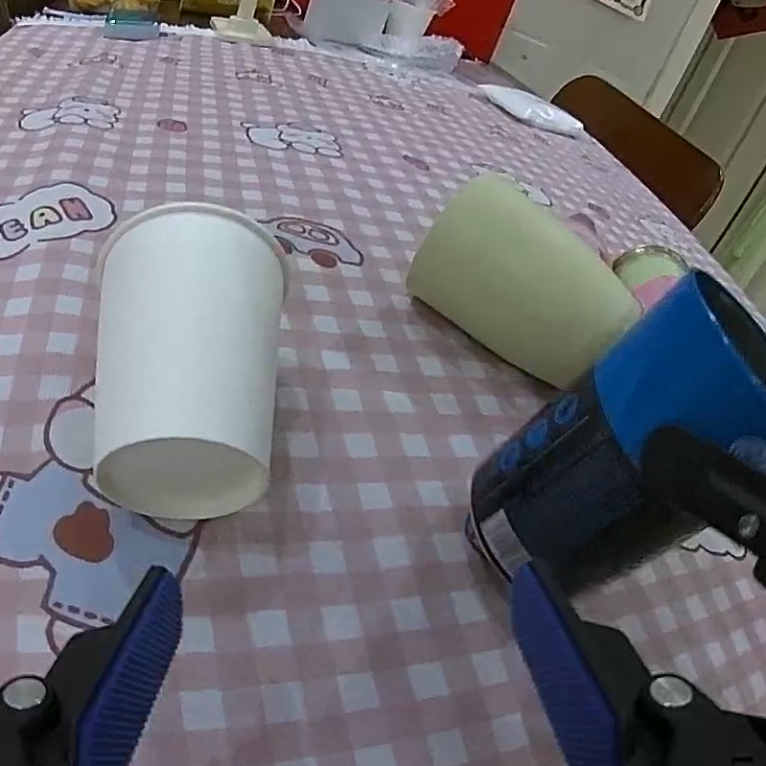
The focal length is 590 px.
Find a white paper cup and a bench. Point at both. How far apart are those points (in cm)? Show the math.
White paper cup: at (185, 365), depth ~ 16.0 cm
Bench: at (338, 690), depth ~ 16.5 cm
Difference in the image plane ~ 10.5 cm
Depth difference = 16.5 - 16.0 = 0.5 cm
Total distance = sqrt(difference in the image plane**2 + depth difference**2) = sqrt(10.5**2 + 0.5**2) = 10.5 cm
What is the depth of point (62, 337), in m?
0.22
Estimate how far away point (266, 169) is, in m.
0.37
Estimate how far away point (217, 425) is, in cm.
15.5
